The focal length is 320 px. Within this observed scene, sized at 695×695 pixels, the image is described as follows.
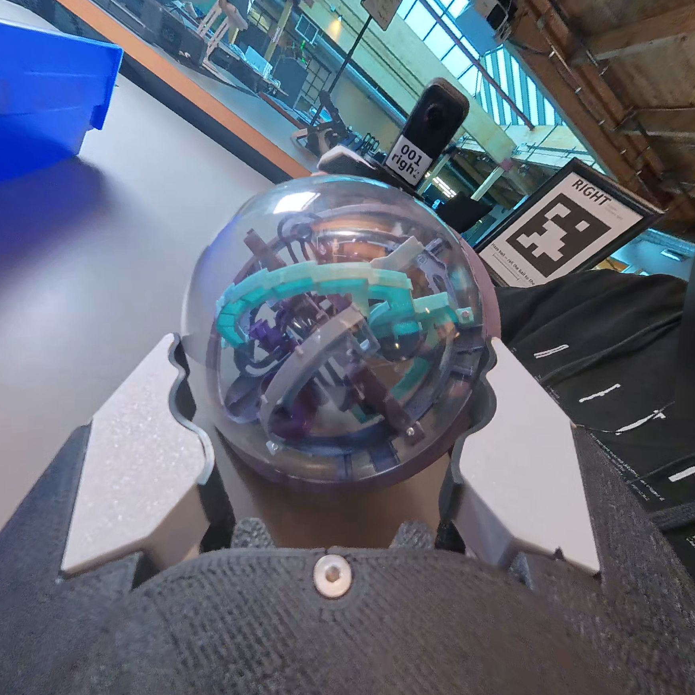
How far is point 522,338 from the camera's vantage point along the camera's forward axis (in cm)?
40.8

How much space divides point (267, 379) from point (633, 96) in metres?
6.64

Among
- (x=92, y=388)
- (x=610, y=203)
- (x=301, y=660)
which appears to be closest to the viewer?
(x=301, y=660)

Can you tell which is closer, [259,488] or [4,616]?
[4,616]

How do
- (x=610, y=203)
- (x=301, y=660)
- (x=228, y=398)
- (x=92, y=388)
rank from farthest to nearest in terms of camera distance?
(x=610, y=203) > (x=92, y=388) > (x=228, y=398) > (x=301, y=660)

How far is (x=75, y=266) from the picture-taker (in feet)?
0.67

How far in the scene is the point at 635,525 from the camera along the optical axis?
6.3 centimetres

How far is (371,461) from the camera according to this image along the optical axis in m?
0.13

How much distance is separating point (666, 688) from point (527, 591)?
0.058 ft

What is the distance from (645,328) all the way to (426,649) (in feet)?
1.25

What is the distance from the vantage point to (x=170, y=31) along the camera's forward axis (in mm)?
683

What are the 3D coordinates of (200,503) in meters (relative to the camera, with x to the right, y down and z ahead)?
(-0.031, 0.033, 0.065)

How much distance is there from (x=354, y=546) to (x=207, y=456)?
15.2 centimetres

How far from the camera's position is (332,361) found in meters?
0.12

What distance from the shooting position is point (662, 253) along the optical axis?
518.5cm

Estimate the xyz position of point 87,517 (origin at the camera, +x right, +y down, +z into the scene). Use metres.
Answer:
(-0.050, 0.033, 0.058)

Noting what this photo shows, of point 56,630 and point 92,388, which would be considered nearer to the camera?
point 56,630

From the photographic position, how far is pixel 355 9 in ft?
15.81

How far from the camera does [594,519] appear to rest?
2.49 inches

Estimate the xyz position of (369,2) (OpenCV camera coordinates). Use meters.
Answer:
(0.137, -2.400, 2.327)

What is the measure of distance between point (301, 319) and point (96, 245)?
211mm

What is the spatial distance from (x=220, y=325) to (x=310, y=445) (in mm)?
59

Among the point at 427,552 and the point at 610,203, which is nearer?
the point at 427,552
